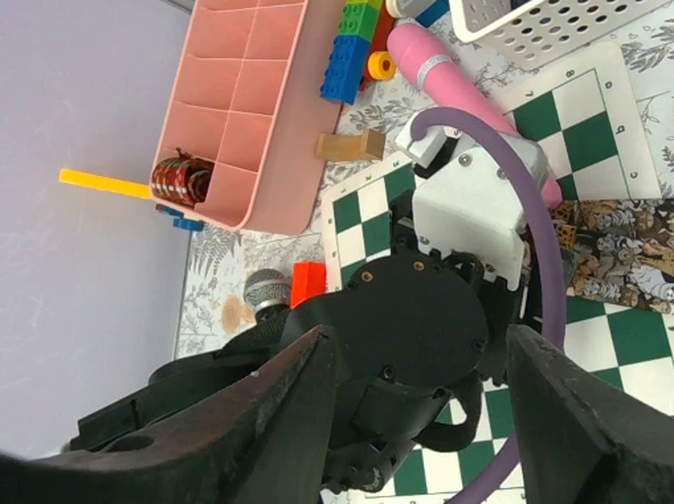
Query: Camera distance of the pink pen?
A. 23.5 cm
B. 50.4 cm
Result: B
